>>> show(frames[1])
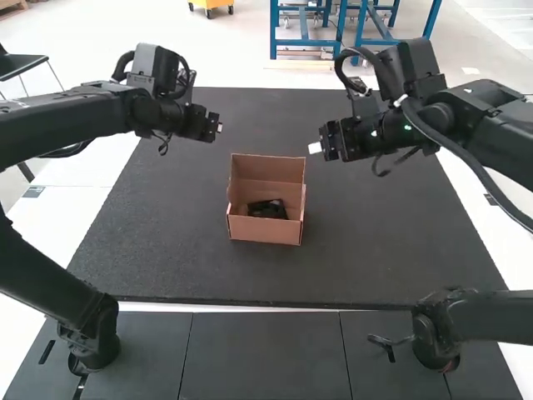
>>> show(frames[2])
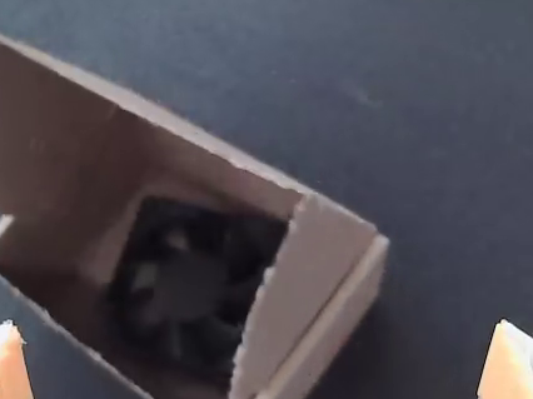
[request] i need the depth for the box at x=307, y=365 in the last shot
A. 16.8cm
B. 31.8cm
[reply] B
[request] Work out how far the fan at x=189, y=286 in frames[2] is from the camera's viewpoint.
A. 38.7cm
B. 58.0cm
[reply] A
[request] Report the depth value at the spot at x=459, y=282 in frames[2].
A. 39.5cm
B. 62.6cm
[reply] A
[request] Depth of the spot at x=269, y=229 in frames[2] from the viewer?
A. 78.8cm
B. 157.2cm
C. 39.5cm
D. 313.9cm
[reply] C
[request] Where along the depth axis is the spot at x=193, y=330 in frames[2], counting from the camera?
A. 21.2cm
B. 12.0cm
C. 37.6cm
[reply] C
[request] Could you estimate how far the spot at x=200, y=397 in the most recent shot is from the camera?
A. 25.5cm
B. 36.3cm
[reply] B
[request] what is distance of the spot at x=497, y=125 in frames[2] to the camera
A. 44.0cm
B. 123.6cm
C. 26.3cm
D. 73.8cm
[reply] A
